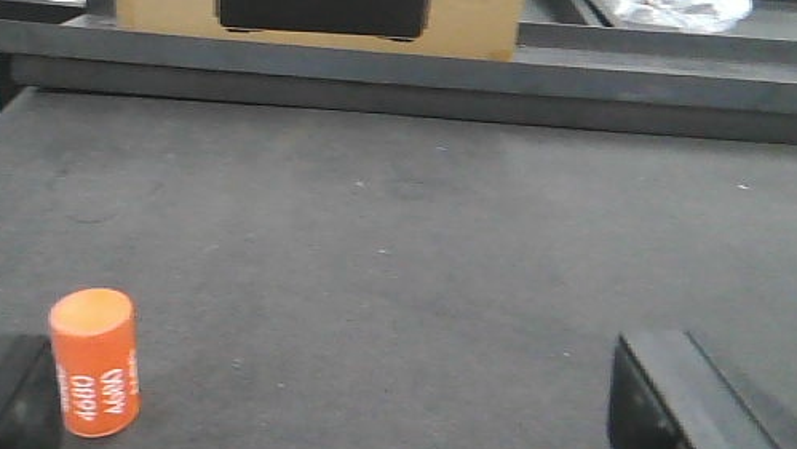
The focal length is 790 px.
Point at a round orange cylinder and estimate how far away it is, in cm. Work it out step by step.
Location: (93, 318)
Edges: (91, 290), (99, 437)
Size in pixels = sqrt((99 - 91)^2 + (437 - 290)^2) = 147 px
Actual size ≈ 9.0 cm
Distance = focal length * actual size / size in pixels = 790 * 9.0 / 147 = 48.4 cm
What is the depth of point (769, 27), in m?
1.655
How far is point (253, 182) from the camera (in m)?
0.775
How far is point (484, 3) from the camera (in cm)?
91.2
